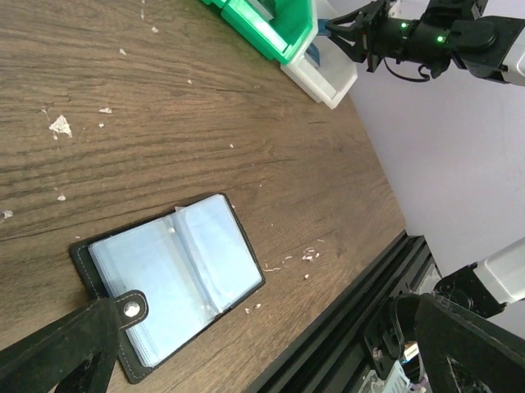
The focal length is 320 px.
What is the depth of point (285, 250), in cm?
38.0
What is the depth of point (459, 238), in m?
0.691
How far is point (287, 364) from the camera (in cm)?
32.3
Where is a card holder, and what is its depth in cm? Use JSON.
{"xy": [219, 284], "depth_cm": 28.3}
